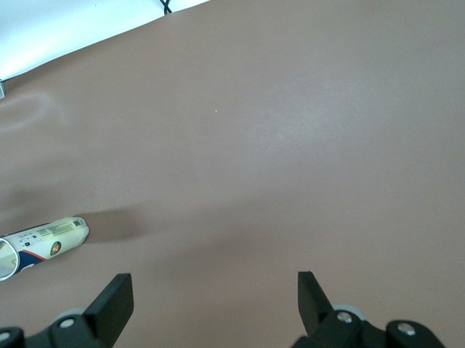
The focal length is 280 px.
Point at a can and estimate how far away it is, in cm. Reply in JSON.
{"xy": [41, 243], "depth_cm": 52.9}
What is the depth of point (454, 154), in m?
0.582
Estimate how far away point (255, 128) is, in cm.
62.4
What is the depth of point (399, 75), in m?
0.585
